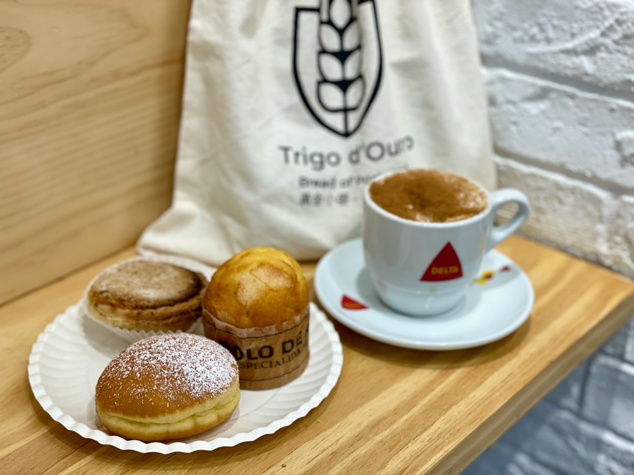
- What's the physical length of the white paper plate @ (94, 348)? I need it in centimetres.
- Around 18.3 cm
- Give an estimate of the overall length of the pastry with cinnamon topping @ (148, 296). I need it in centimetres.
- Around 7.4 cm
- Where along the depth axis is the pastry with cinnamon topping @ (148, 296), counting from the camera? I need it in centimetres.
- Around 55.7 cm
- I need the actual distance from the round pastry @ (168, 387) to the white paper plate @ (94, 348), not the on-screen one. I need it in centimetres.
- Around 10.1 cm
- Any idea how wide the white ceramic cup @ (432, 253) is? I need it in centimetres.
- Around 9.7 cm
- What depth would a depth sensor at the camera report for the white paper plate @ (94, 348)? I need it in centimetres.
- Around 56.8 cm
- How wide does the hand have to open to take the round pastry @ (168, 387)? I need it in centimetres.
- Around 8.1 cm
